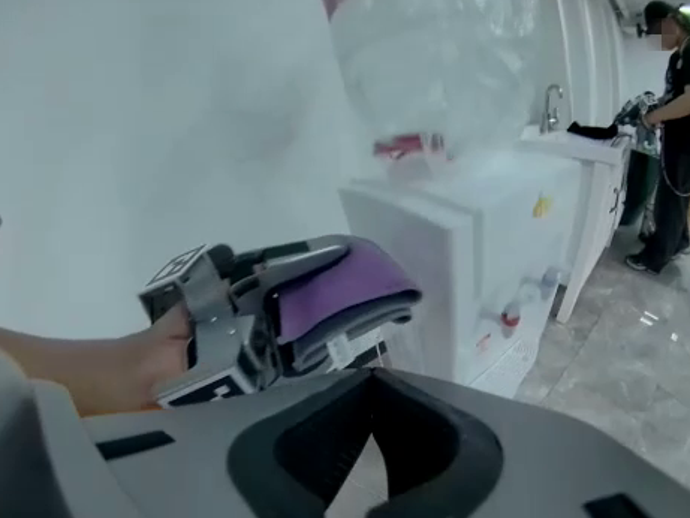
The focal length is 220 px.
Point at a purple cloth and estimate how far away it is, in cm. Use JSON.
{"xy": [368, 274], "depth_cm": 17.7}
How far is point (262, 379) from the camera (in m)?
0.131
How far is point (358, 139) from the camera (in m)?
0.604
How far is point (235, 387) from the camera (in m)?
0.108
